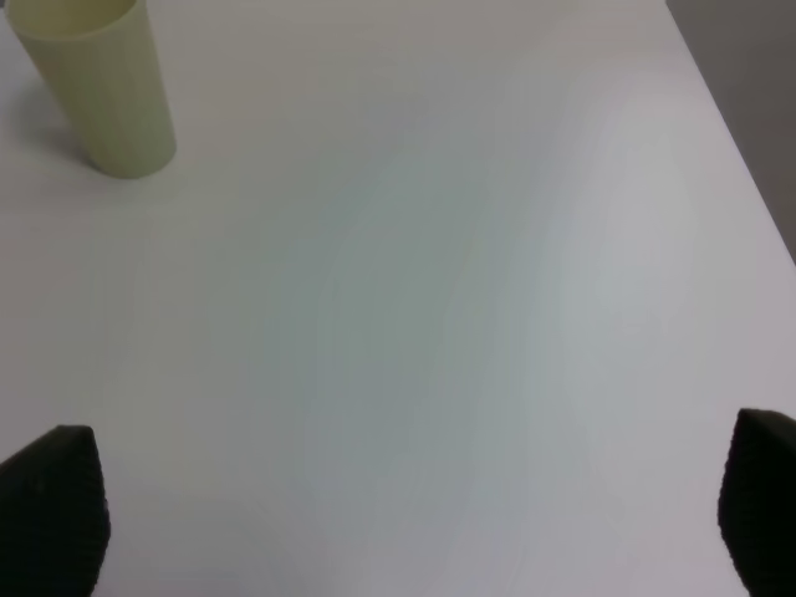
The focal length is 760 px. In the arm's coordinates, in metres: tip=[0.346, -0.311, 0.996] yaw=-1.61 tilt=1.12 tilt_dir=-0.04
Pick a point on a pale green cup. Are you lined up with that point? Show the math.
Pale green cup: at (101, 87)
Spot straight below the gripper: below the image
Error right in the image ≈ -0.133 m
Error up in the image ≈ 0.257 m
Image right, in the arm's axes = (cos(yaw), sin(yaw)) = (cos(-1.61), sin(-1.61)) = (-0.039, -0.999)
Image up, in the arm's axes = (-sin(yaw), cos(yaw)) = (0.999, -0.039)
Move = error right · image right + error up · image up = -0.133 · (-0.039, -0.999) + 0.257 · (0.999, -0.039) = (0.262, 0.123) m
Target = tip + move = (0.346, -0.311) + (0.262, 0.123) = (0.608, -0.188) m
Distance to move = √(0.262² + 0.123²) = 0.289 m
Lined up (within 0.02 m)? 0.289 ≥ 0.02, so no
